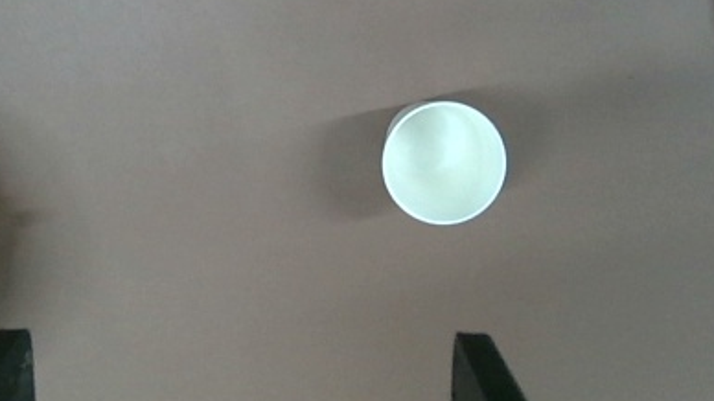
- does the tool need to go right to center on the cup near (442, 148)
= Yes
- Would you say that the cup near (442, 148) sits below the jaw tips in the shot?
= No
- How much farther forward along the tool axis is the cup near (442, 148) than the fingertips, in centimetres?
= 35.3
